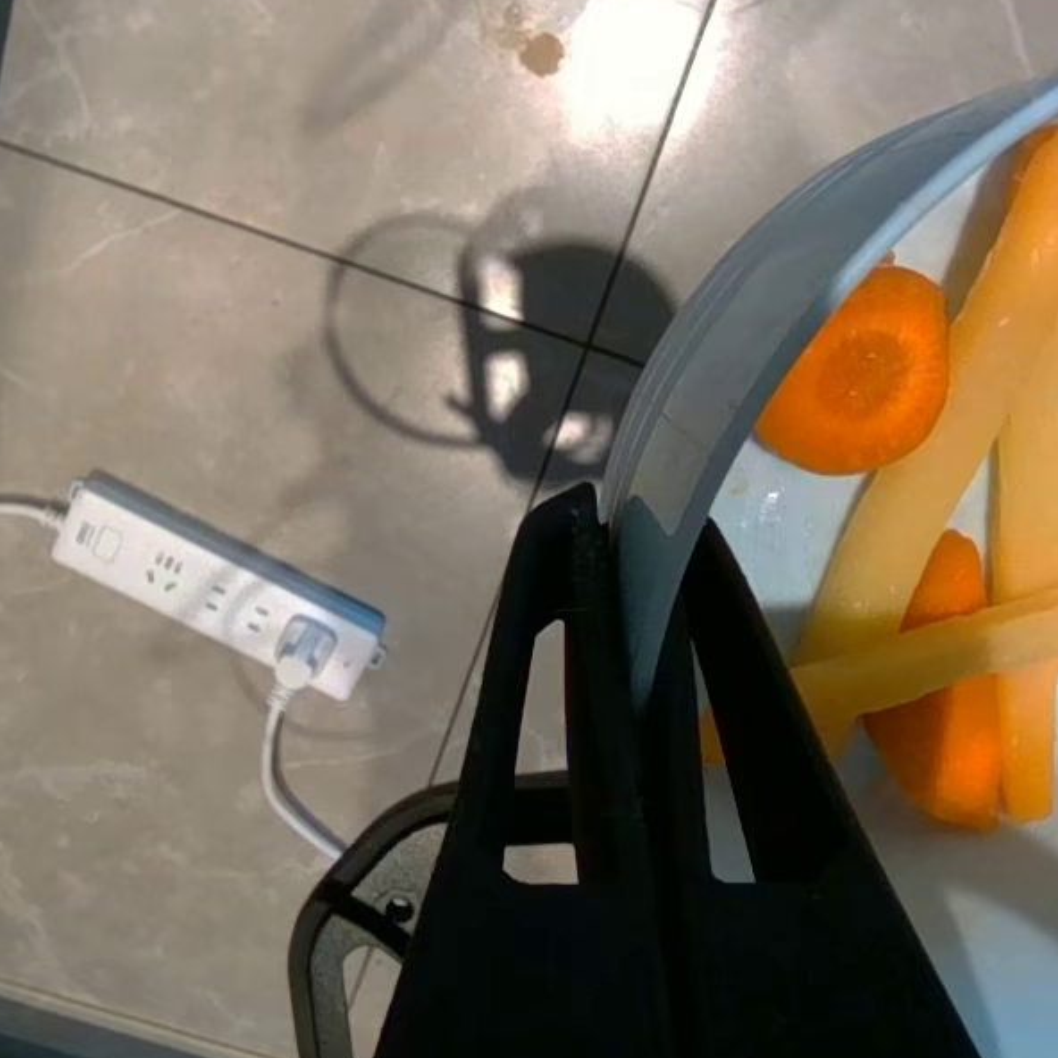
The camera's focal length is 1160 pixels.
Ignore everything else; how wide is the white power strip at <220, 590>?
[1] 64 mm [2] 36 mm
1

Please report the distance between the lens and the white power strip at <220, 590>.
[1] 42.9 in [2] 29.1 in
2

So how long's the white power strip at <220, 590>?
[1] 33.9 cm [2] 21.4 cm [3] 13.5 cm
2

